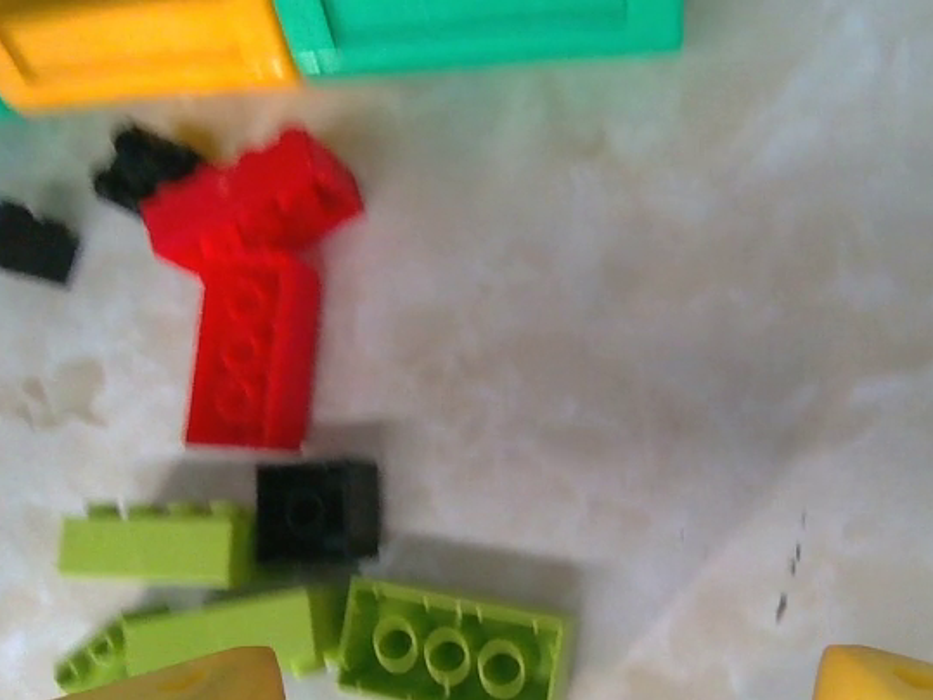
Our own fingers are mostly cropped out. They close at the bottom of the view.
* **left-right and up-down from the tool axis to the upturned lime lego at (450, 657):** left: 1.1 in, down: 2.8 in
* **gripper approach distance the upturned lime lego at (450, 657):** 3.0 in
